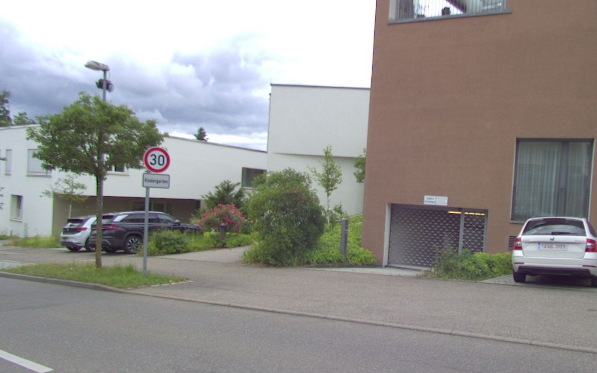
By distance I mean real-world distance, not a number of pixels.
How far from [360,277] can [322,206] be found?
3.79 m

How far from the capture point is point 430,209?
52.5 feet

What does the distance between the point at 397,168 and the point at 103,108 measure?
9.13 metres

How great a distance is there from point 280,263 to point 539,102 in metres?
9.25

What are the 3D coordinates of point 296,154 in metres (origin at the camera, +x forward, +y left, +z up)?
(28.08, 0.04, 1.88)

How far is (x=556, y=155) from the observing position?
13.8m

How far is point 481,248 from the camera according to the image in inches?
577

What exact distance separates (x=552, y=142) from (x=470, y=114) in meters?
2.69

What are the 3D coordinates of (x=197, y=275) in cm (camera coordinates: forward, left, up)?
(1238, 264, -229)

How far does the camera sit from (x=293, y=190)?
13.5m

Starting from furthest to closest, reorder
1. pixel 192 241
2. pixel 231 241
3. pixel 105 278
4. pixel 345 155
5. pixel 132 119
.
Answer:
pixel 345 155 → pixel 231 241 → pixel 192 241 → pixel 132 119 → pixel 105 278

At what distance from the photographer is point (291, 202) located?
13.6 metres

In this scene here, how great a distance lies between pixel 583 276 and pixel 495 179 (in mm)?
5599

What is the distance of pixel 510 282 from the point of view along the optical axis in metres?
9.43

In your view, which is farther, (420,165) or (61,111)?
(420,165)

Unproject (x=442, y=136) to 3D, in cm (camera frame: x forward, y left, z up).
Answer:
(1501, -481, 163)

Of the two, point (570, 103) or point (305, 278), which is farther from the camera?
point (570, 103)

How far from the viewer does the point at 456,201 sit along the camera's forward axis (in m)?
14.7

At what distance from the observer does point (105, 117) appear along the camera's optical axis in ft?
37.0

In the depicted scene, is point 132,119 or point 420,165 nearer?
point 132,119

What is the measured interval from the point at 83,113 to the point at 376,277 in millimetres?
7799

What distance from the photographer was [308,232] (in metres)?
13.8

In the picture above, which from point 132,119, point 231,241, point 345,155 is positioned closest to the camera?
point 132,119
